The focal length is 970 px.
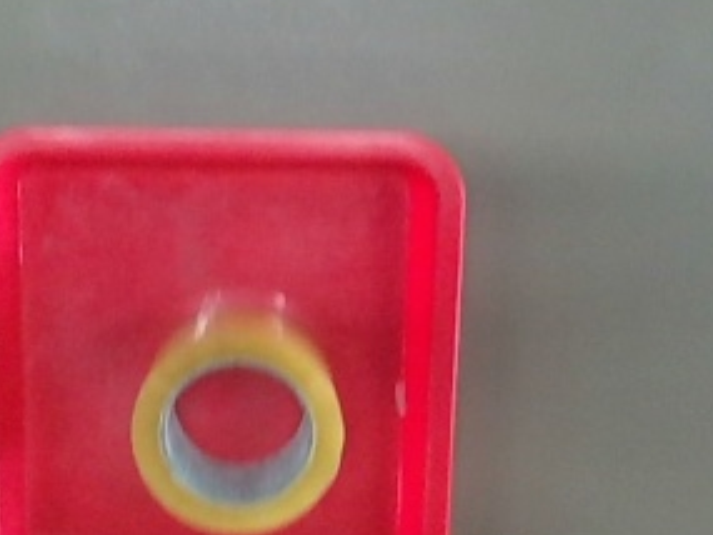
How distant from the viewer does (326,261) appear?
0.546 metres

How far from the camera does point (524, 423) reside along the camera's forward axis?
0.578m

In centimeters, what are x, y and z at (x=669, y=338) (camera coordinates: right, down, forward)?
(17.6, 4.0, 57.5)

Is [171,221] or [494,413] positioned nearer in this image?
[171,221]

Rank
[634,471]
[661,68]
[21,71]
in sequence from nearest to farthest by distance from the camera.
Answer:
[21,71]
[661,68]
[634,471]

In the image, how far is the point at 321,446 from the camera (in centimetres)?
51.6

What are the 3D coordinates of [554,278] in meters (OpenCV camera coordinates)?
(0.110, 0.006, 0.561)

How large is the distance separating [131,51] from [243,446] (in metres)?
0.234

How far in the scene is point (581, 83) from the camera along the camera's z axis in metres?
0.539

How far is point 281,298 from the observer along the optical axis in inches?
21.59

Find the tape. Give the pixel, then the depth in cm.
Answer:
[238,516], 52.0 cm

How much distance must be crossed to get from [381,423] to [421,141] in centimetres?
16.7

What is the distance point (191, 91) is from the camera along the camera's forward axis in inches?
20.43

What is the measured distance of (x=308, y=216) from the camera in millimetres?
540

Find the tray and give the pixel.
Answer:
[76, 261]

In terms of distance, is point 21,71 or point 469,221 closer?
point 21,71

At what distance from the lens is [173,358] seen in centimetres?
49.9

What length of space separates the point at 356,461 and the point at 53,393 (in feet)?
0.588

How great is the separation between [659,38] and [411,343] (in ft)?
0.706
